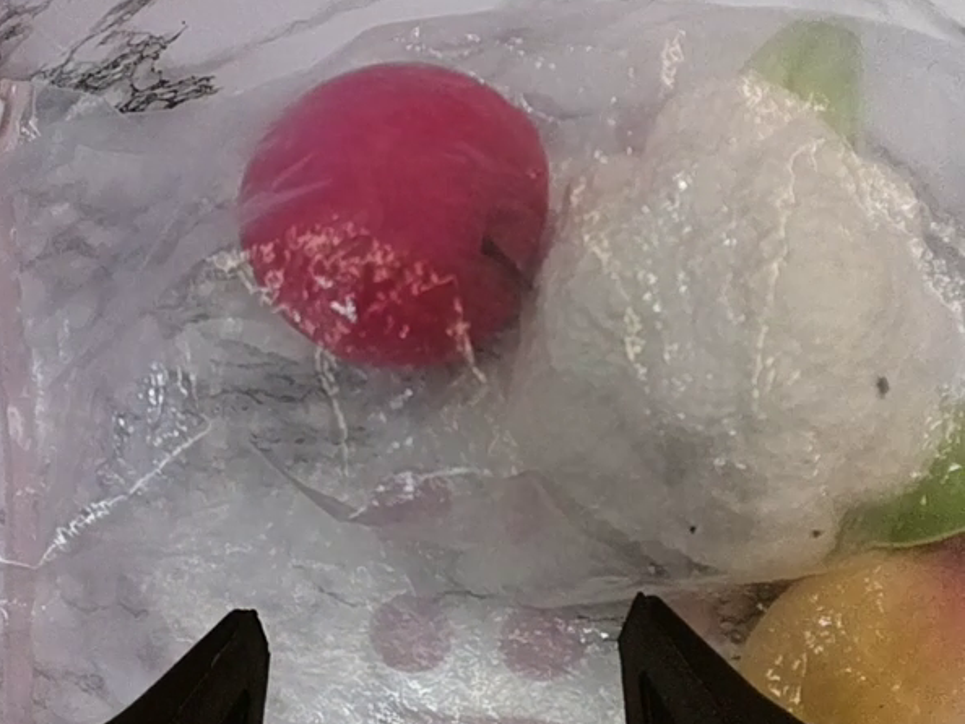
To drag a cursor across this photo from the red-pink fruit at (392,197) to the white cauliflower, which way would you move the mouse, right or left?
right
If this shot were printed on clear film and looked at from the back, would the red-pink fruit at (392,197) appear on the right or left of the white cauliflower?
right
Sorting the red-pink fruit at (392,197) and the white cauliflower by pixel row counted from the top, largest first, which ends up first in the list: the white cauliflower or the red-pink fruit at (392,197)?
the white cauliflower
